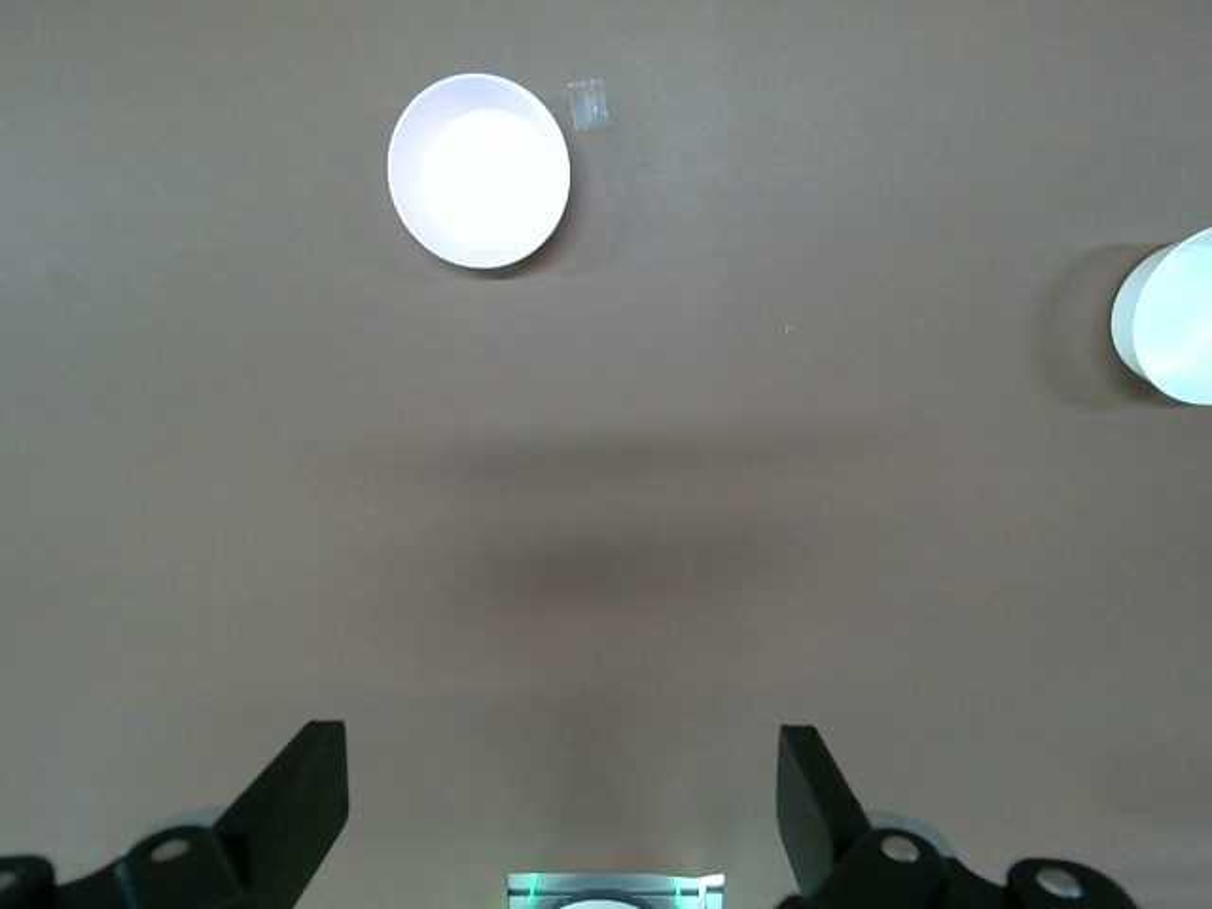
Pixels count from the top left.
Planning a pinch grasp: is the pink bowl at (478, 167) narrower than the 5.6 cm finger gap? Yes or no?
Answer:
no
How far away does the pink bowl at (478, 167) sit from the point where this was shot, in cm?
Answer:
51.0
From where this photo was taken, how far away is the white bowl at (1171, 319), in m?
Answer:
0.513
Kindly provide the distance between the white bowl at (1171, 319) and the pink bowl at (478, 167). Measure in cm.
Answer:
49.9
